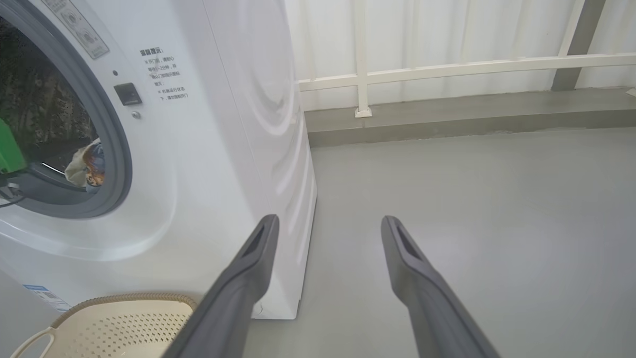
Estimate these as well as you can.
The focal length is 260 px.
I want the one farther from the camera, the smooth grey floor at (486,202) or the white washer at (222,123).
The smooth grey floor is further away.
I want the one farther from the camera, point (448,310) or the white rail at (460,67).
The white rail at (460,67) is further away.
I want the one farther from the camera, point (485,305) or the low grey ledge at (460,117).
The low grey ledge at (460,117) is further away.
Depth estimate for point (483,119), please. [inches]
It's 38.0 in away.
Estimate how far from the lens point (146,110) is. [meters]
It's roughly 0.279 m from the lens.
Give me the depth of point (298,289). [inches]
I'd say 20.0 in.
